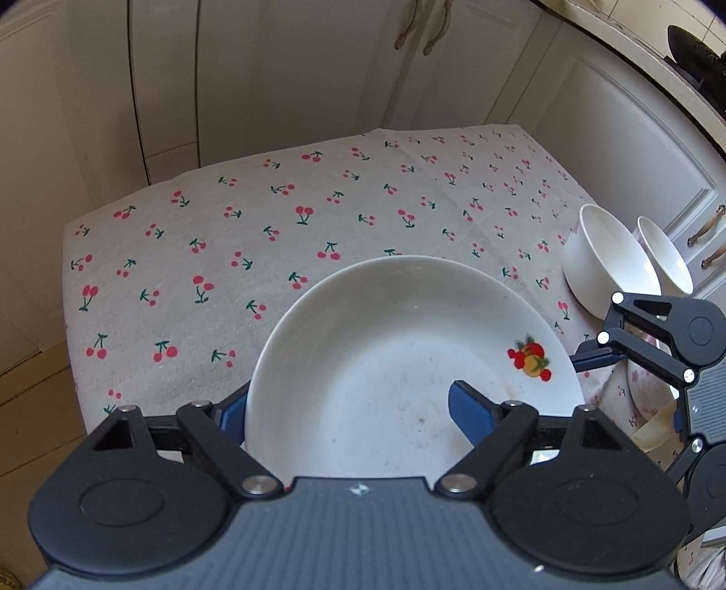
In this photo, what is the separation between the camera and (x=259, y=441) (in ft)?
0.382

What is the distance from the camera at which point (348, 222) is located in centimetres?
22.5

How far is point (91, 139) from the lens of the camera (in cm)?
29.3

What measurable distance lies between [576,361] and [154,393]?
231 millimetres

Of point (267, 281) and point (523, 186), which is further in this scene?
point (523, 186)

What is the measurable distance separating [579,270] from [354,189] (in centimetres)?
18.8

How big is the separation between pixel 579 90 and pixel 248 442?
89.4 centimetres

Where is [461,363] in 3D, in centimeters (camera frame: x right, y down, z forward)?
(5.7, 3.2, 18.0)

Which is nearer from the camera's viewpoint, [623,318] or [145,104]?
[623,318]

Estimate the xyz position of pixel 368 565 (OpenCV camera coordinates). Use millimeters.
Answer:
(1, 38, 38)

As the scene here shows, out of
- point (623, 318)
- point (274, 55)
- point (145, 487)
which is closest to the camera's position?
point (145, 487)

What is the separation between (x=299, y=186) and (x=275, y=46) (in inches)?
11.97

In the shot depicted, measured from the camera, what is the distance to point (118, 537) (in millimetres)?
37

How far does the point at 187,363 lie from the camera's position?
15.2cm

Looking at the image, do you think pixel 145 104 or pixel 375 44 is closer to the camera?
pixel 145 104

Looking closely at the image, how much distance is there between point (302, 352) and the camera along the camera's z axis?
147mm

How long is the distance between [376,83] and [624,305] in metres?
0.551

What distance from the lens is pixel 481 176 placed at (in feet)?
0.992

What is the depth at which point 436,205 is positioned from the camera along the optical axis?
257 millimetres

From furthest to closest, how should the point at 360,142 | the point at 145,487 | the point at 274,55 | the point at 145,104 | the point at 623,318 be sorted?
the point at 274,55 > the point at 145,104 > the point at 360,142 > the point at 623,318 > the point at 145,487

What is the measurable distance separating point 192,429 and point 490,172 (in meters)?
0.342

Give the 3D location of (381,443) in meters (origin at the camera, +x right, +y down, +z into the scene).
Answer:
(0.011, 0.067, 0.156)

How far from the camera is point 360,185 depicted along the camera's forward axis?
0.247 meters
